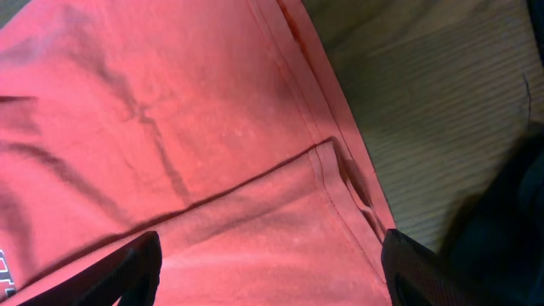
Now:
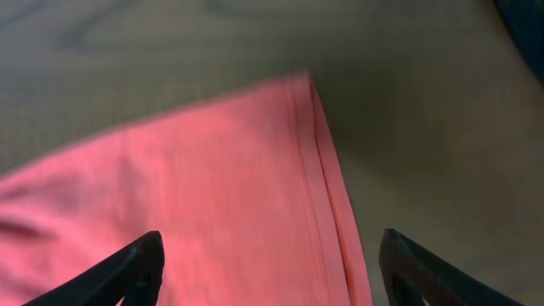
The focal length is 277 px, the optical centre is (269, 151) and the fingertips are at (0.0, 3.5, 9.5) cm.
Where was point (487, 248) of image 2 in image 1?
out of view
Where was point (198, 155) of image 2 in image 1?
out of view
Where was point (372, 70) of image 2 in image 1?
out of view
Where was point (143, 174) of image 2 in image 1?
[87, 14]
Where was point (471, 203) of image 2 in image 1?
out of view
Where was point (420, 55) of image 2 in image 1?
out of view
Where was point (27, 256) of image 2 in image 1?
[9, 119]
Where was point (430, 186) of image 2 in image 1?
out of view
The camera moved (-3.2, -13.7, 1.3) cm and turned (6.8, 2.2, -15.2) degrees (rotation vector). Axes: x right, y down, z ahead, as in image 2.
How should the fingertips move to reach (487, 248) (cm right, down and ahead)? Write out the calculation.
Same point in image 1: out of view, so can't triangulate
Depth: about 18.0 cm
Right of the camera: about 14.4 cm
Down from the camera: about 6.4 cm
From the fingertips = (right, down, depth) - fingertips = (14.4, 6.4, 18.0) - (0.0, 3.5, 9.5) = (14.4, 2.9, 8.5) cm
Would closing now pinch that exact spot? no
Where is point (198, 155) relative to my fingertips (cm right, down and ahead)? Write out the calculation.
Same point in image 1: out of view, so can't triangulate
Depth: about 21.7 cm
Right of the camera = (x - centre x) * depth / focal length = (198 - 269) * 21.7 / 277 = -5.6 cm
Down from the camera = (y - centre y) * depth / focal length = (155 - 151) * 21.7 / 277 = 0.3 cm
From the fingertips = (right, down, depth) - fingertips = (-5.6, 0.3, 21.7) - (0.0, 3.5, 9.5) = (-5.6, -3.2, 12.2) cm
Would closing now pinch that exact spot? no
